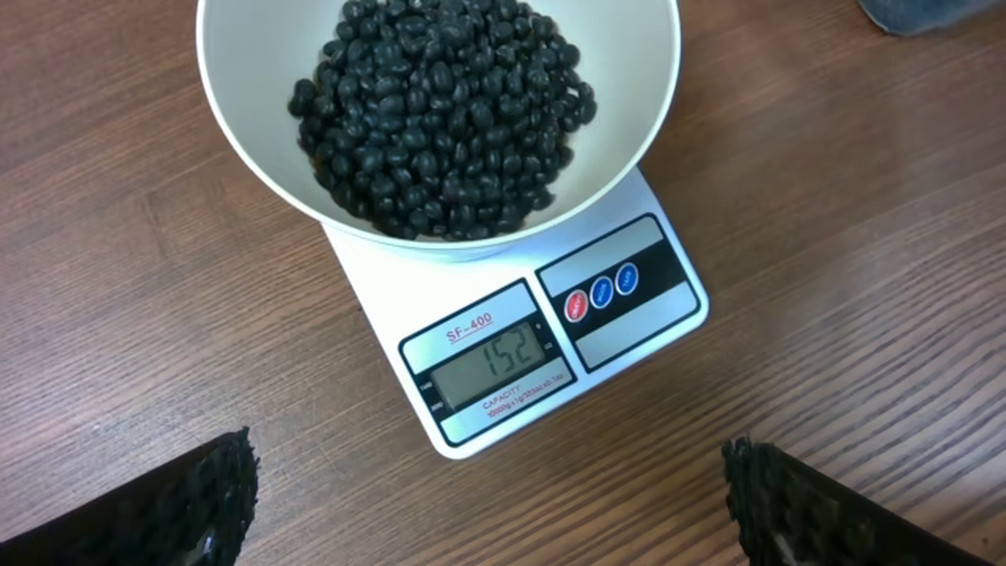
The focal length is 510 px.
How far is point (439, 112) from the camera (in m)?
0.217
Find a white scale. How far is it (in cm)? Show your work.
Location: (508, 329)
Edges: (383, 350), (662, 211)
Size in the image = sqrt((662 - 383)^2 + (350 - 211)^2) = 312 px
True size: about 15.2 cm
Depth = focal length * true size / size in the image = 510 * 15.2 / 312 = 24.8 cm
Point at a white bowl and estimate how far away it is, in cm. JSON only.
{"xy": [260, 36], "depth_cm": 20.1}
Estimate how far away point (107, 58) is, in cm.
27.6
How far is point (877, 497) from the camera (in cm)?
26.0
